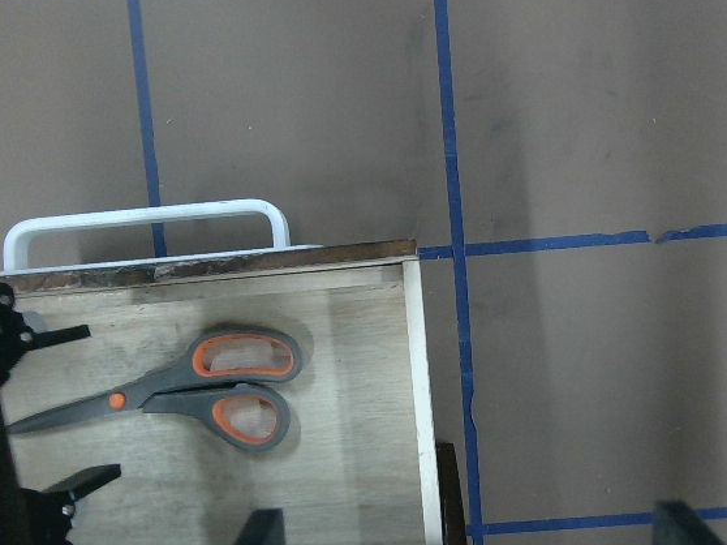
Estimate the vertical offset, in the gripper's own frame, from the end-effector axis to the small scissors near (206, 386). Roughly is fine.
It's 2 cm down.
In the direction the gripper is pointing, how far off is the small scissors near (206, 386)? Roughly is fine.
Close to 22 cm.
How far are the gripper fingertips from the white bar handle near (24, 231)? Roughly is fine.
Approximately 32 cm.
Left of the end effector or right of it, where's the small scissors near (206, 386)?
Left, judging by the image.
